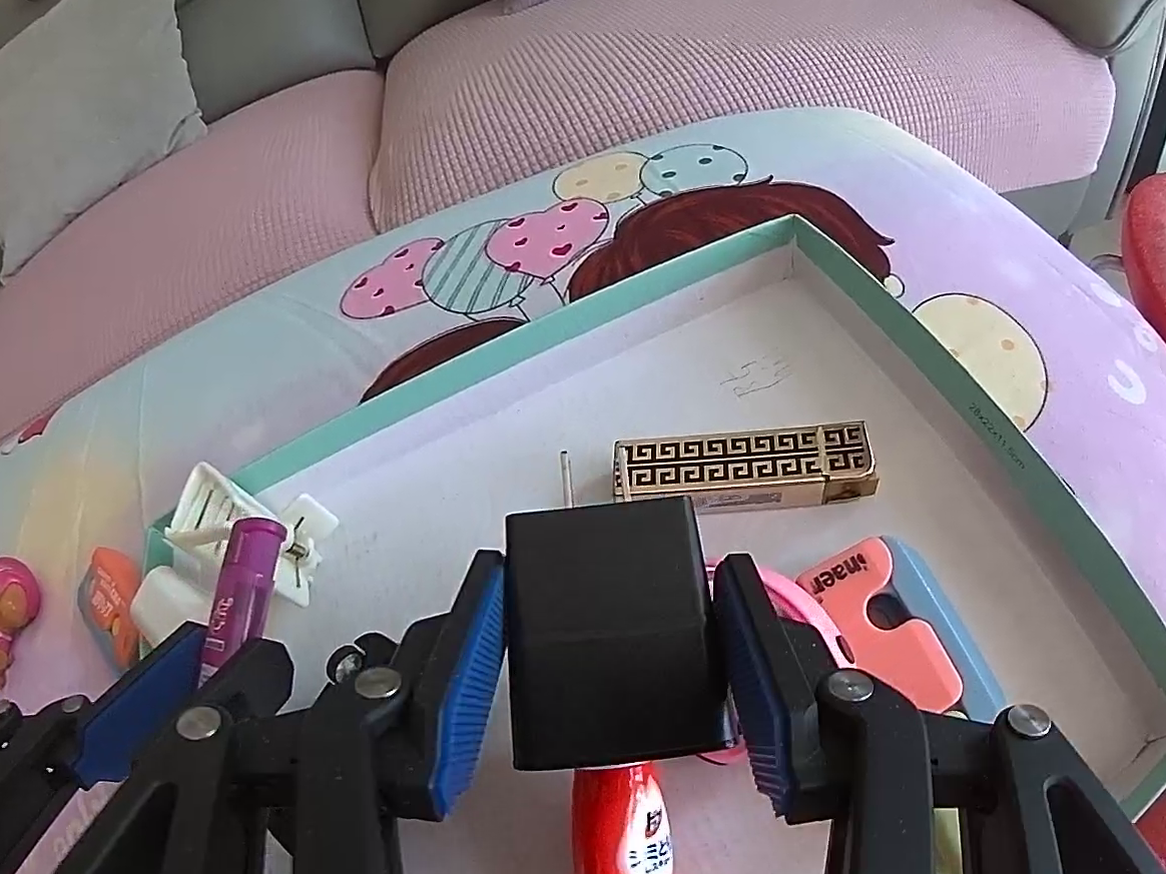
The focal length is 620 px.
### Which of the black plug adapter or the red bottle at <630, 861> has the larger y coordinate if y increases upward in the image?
The black plug adapter.

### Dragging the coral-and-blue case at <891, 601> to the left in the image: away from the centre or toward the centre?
Toward the centre.

